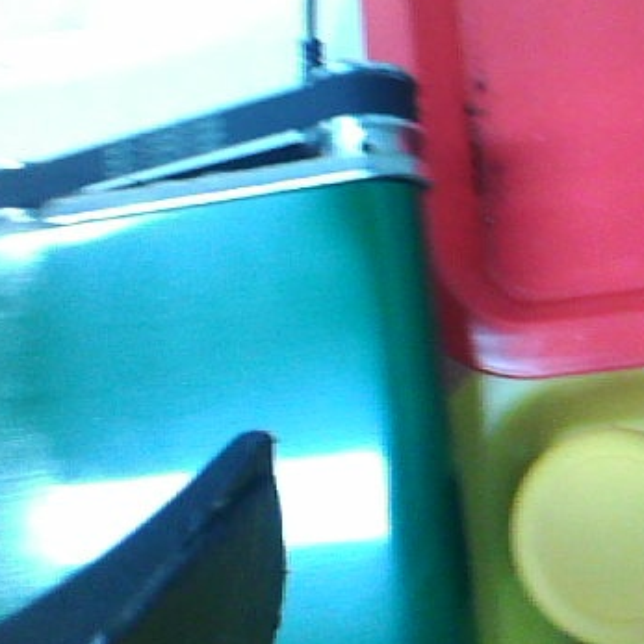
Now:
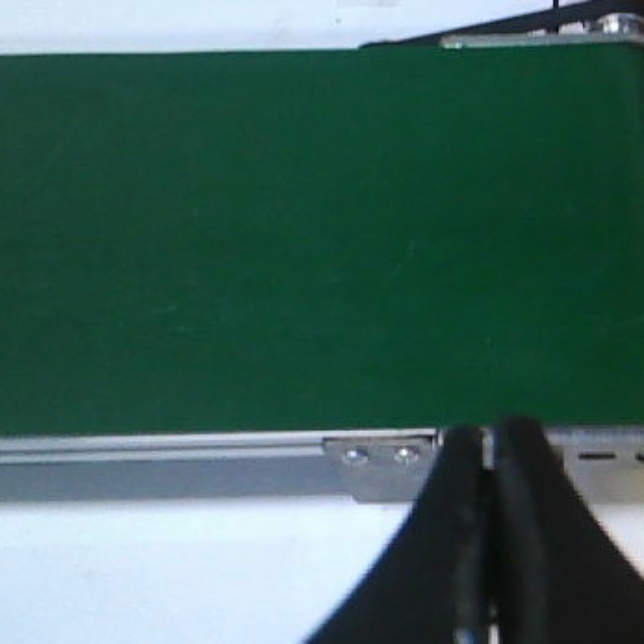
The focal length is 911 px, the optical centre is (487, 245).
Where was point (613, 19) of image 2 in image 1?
[342, 128]
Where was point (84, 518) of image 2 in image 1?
out of view
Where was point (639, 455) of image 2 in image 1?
out of view
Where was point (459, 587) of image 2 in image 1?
on the gripper
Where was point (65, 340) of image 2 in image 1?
out of view
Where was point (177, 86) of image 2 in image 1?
out of view
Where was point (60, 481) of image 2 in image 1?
out of view
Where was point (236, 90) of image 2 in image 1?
out of view
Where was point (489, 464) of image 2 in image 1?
on the gripper
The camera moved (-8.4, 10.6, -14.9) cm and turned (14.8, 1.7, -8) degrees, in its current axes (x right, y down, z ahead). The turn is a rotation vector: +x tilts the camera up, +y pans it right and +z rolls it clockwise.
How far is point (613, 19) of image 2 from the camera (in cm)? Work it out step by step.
In image 1: (342, 128)
Lens distortion: small
With the camera's turn undone = (342, 128) rotated by (-14.8, -1.7, 8) degrees = (316, 343)
Parallax in y = 343 - 19 = 324 px
Pixels from centre = 343 - 245 = 98 px
Depth = (focal length · move down - pixels from centre · move ahead) / parallax = (911 · 10.6 - 98 · (-14.9)) / 324 = (9656.6 - (-1460.2)) / 324 = 11116.8 / 324 = 34.3 cm
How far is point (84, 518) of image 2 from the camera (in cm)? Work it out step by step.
In image 1: out of view, so can't triangulate
Estimated depth ≈ 33.0 cm
